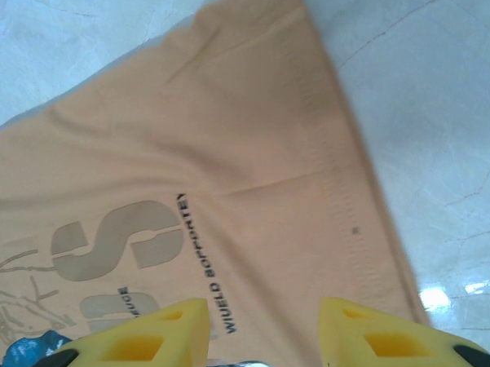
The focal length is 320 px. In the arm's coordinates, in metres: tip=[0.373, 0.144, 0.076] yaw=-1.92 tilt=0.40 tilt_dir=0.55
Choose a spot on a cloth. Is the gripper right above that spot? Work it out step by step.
Cloth: pixel (204, 171)
Spot straight below the gripper: (303, 240)
Gap right in the image ~ -0.050 m
Gap up in the image ~ 0.032 m
Image right, in the arm's axes = (cos(yaw), sin(yaw)) = (cos(-1.92), sin(-1.92)) = (-0.342, -0.940)
Image up, in the arm's axes = (-sin(yaw), cos(yaw)) = (0.940, -0.342)
Move = gap right * image right + gap up * image up = -0.050 * (-0.342, -0.940) + 0.032 * (0.940, -0.342) = (0.047, 0.036) m
Target = tip + move = (0.373, 0.144) + (0.047, 0.036) = (0.420, 0.180) m
Length of the move = sqrt(0.047**2 + 0.036**2) = 0.059 m
Lined up (within 0.02 m)? 0.059 >= 0.02, so no
